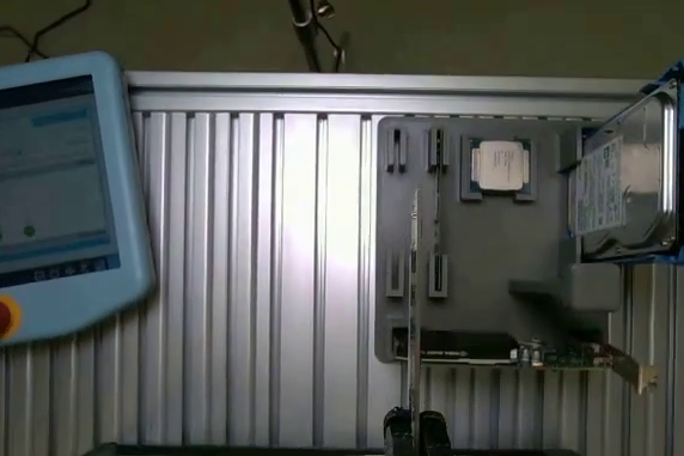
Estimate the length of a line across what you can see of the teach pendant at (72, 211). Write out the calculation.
Real size ≈ 22.7 cm
Opposite edges: (72, 55), (72, 332)
Size in the image = 332 - 55 = 277 px
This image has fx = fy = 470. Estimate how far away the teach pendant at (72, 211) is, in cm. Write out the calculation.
Distance from the camera = focal length × real size / size in the image = 470 × 22.7 / 277 = 38.5 cm
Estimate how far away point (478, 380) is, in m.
0.42
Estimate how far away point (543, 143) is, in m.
0.41
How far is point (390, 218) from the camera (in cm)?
41.2
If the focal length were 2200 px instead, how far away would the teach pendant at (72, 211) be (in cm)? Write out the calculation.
Distance from the camera = focal length × real size / size in the image = 2200 × 22.7 / 277 = 180.3 cm
